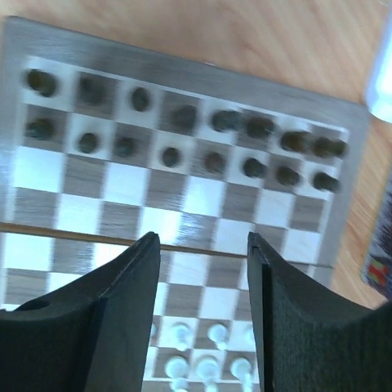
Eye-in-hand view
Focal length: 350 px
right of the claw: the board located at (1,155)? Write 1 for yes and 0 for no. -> 0
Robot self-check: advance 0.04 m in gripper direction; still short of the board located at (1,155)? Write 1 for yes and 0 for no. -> 1
